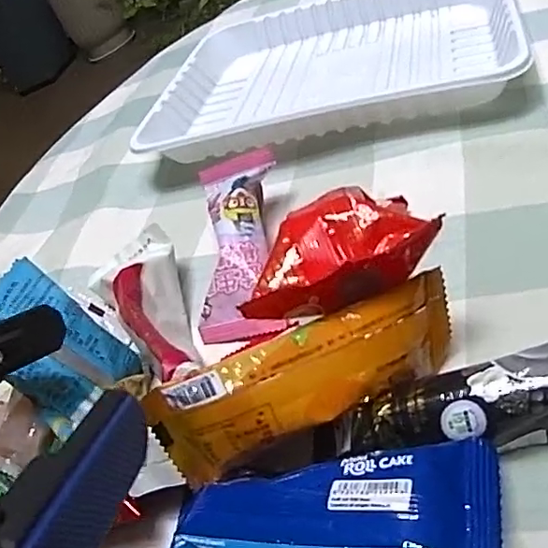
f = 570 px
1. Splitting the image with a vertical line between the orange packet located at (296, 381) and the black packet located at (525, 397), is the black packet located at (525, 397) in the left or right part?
right
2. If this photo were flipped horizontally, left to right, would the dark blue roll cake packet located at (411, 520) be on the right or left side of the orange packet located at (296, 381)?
left
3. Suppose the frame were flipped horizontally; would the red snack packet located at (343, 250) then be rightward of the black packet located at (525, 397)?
yes
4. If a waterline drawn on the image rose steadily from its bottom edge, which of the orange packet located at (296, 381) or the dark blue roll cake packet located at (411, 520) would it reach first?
the dark blue roll cake packet
